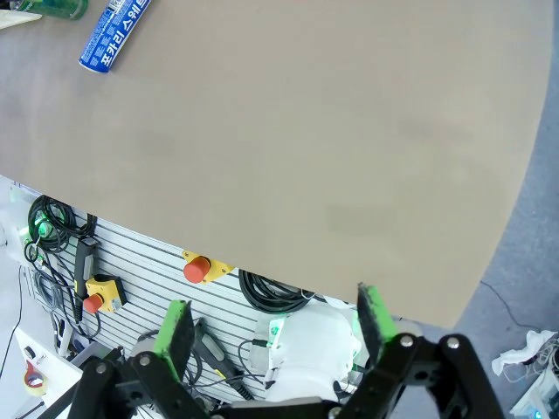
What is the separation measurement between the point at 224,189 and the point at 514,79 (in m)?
0.400

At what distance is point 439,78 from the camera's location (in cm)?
30.5

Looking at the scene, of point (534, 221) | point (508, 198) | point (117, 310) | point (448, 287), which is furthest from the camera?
point (534, 221)

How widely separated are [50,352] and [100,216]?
0.640 metres

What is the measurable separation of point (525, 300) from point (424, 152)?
1.453 metres

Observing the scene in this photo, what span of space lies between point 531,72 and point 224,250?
0.477 metres

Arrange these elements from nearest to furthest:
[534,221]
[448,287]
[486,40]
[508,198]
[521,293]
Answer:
[486,40]
[508,198]
[448,287]
[534,221]
[521,293]

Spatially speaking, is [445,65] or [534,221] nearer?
[445,65]

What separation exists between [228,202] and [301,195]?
0.318ft

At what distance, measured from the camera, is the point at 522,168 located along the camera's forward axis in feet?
1.015

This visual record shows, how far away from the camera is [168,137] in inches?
15.63

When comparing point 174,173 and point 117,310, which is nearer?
point 174,173

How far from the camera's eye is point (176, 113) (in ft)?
1.259

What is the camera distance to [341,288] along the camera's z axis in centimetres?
41.1

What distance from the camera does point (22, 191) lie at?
2.162 ft

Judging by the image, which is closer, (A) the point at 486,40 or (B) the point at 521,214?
(A) the point at 486,40

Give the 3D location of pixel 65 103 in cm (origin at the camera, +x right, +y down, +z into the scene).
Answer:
(-35.8, -18.6, 41.7)

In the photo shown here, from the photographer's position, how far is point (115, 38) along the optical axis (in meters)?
0.333

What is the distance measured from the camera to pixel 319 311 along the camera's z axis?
548 mm

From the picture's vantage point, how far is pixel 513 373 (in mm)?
1287

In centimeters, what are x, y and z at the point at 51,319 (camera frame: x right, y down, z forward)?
(-76.7, 35.4, 81.2)

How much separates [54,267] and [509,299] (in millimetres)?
1848

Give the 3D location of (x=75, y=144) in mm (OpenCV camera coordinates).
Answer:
(-339, -116, 436)
